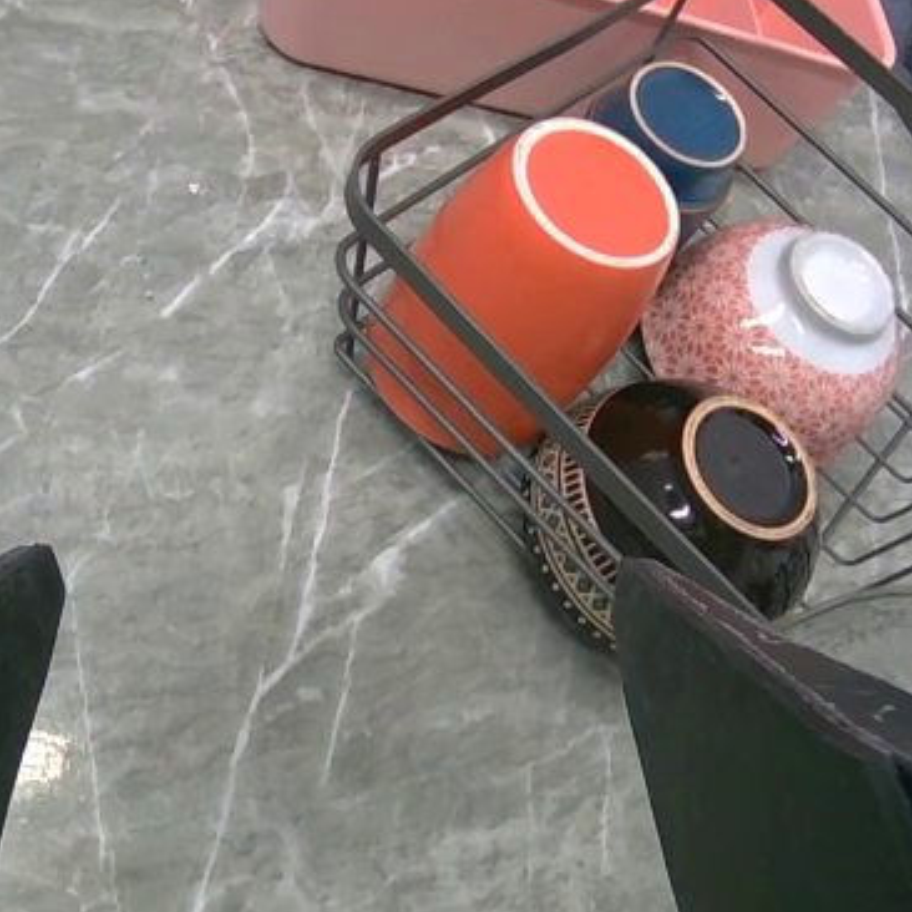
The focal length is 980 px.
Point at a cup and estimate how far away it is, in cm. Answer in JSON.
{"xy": [671, 110], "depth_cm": 36.3}
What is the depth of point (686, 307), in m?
0.40
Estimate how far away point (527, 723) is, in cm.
35.4
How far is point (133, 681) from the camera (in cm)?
32.0
